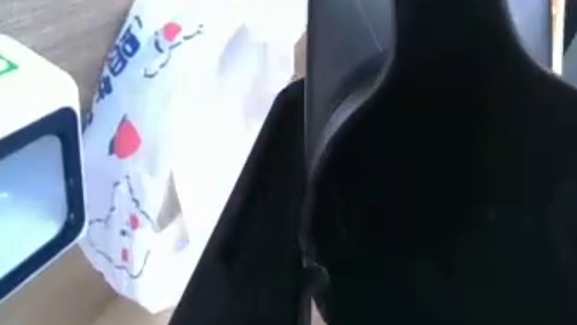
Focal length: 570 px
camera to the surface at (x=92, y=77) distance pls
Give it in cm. It's about 39.6 cm away.
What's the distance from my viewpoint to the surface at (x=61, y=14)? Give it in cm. 34.0 cm or so.
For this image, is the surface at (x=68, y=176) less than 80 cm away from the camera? Yep
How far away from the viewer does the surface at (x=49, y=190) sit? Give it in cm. 30.3 cm, roughly.
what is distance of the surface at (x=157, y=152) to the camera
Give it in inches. About 15.0 in from the camera.
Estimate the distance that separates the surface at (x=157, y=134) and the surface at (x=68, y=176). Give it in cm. It comes to 7.4 cm.
